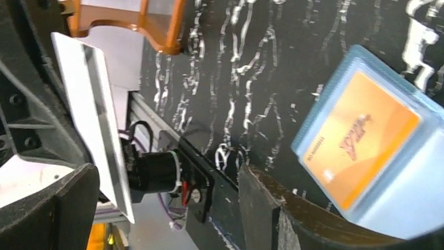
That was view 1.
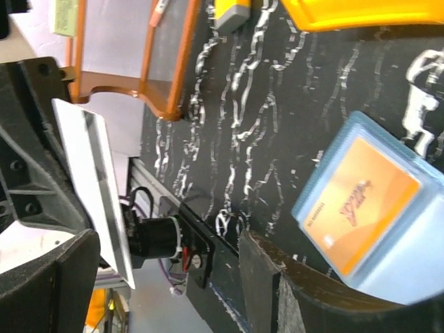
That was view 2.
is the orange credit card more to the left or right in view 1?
right
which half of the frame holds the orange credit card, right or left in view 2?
right
